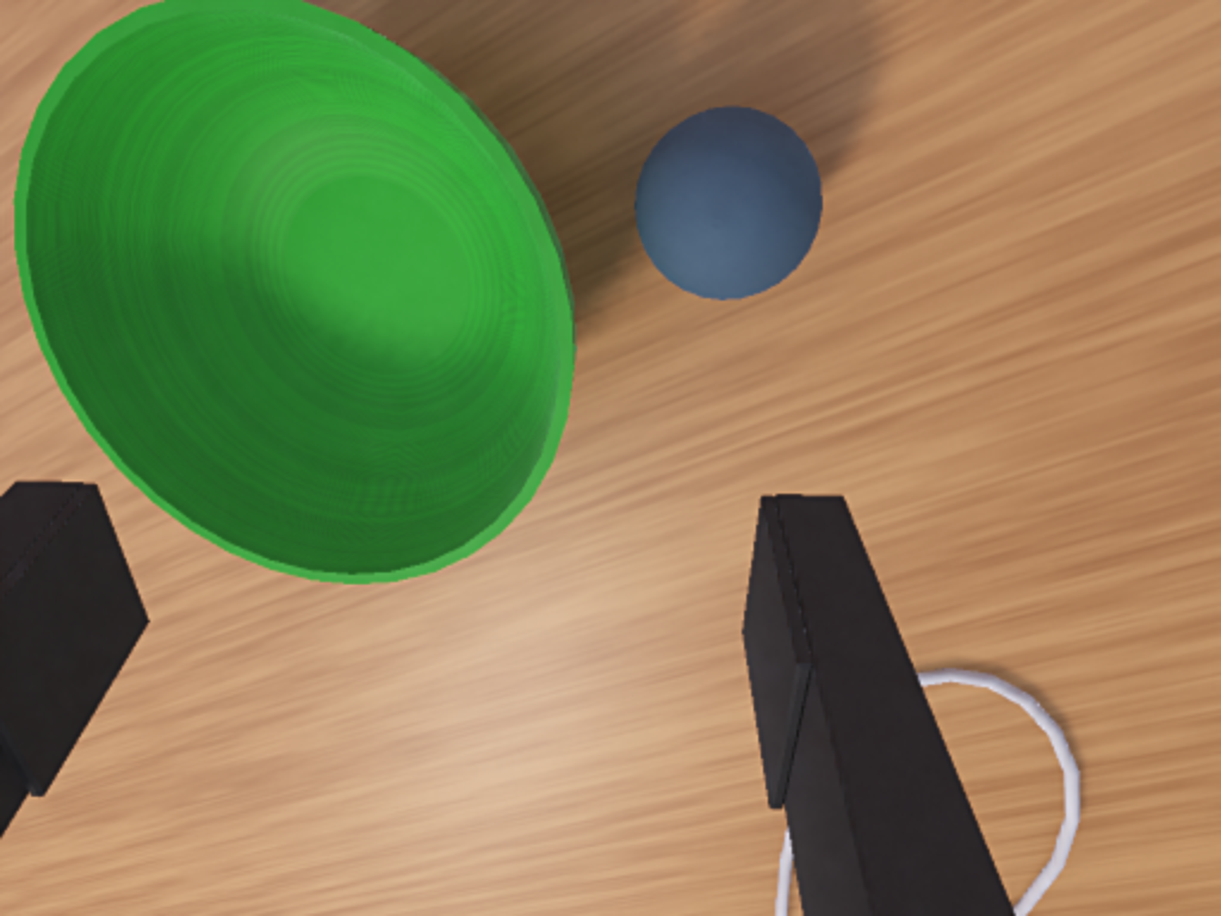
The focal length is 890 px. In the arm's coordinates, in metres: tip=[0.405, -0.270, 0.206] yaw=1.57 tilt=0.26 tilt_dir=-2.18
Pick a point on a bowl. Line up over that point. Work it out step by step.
Bowl: pixel (296, 287)
Going straight down, the gripper lands at: (664, 250)
Offset right in the picture ≈ -0.099 m
Offset up in the picture ≈ -0.016 m
Picture right, in the arm's axes = (cos(yaw), sin(yaw)) = (cos(1.57), sin(1.57)) = (0.001, 1.000)
Picture up, in the arm's axes = (-sin(yaw), cos(yaw)) = (-1.000, 0.001)
Move = offset right · picture right + offset up · picture up = -0.099 · (0.001, 1.000) + (-0.016) · (-1.000, 0.001) = (0.016, -0.099) m
Goal = tip + move = (0.405, -0.270) + (0.016, -0.099) = (0.421, -0.369) m
Distance to move = √(0.016² + (-0.099)²) = 0.100 m
Lined up to begin with (within 0.02 m)? 0.100 ≥ 0.02, so no
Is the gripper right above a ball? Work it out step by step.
Ball: pixel (728, 203)
Going straight down, the gripper lands at: (664, 250)
Offset right in the picture ≈ 0.018 m
Offset up in the picture ≈ 0.019 m
Picture right, in the arm's axes = (cos(yaw), sin(yaw)) = (cos(1.57), sin(1.57)) = (0.001, 1.000)
Picture up, in the arm's axes = (-sin(yaw), cos(yaw)) = (-1.000, 0.001)
Move = offset right · picture right + offset up · picture up = 0.018 · (0.001, 1.000) + 0.019 · (-1.000, 0.001) = (-0.019, 0.018) m
Goal = tip + move = (0.405, -0.270) + (-0.019, 0.018) = (0.386, -0.252) m
Distance to move = √((-0.019)² + 0.018²) = 0.026 m
Lined up (within 0.02 m)? 0.026 ≥ 0.02, so no
